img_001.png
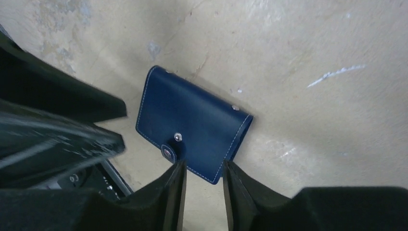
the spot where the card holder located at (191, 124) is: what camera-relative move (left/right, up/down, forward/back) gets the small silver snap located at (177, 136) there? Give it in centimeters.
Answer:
1.3 cm to the right, 1.2 cm up, 1.0 cm back
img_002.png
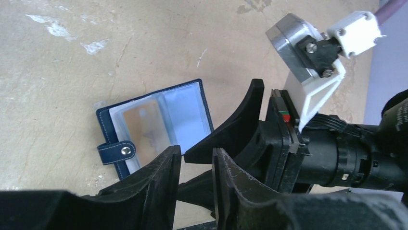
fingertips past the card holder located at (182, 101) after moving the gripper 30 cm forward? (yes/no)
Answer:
Yes
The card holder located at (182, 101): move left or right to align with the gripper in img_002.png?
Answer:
Right
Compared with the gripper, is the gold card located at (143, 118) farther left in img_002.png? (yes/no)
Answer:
Yes
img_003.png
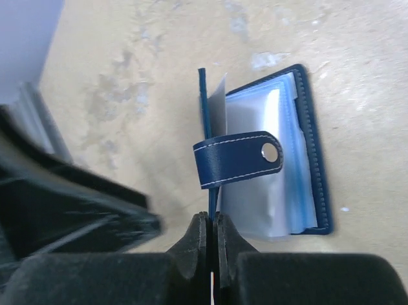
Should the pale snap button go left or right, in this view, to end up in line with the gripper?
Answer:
Left
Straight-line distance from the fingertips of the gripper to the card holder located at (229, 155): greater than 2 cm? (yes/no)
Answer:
Yes
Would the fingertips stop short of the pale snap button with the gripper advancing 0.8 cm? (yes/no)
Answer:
Yes
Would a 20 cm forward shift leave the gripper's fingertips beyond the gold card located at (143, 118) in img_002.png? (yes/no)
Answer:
Yes
